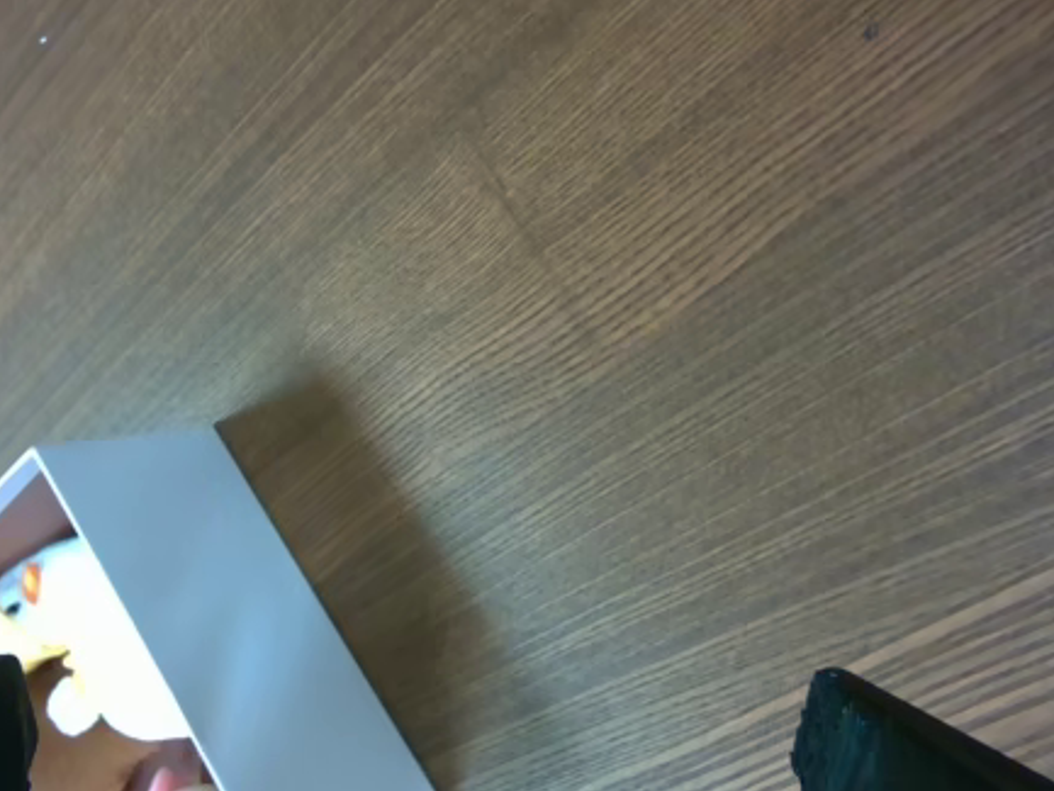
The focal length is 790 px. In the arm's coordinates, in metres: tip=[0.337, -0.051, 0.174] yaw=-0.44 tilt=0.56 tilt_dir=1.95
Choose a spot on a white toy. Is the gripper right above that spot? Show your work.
White toy: pixel (49, 614)
Spot straight below the gripper: (663, 484)
Error right in the picture: about -0.222 m
Error up in the picture: about -0.058 m
Picture right, in the arm's axes = (cos(yaw), sin(yaw)) = (cos(-0.44), sin(-0.44)) = (0.905, -0.426)
Picture up, in the arm's axes = (-sin(yaw), cos(yaw)) = (0.426, 0.905)
Move = error right * picture right + error up * picture up = -0.222 * (0.905, -0.426) + (-0.058) * (0.426, 0.905) = (-0.226, 0.042) m
Goal = tip + move = (0.337, -0.051) + (-0.226, 0.042) = (0.111, -0.009) m
Distance to move = sqrt((-0.226)^2 + 0.042^2) = 0.230 m
Lined up (within 0.02 m)? 0.230 >= 0.02, so no
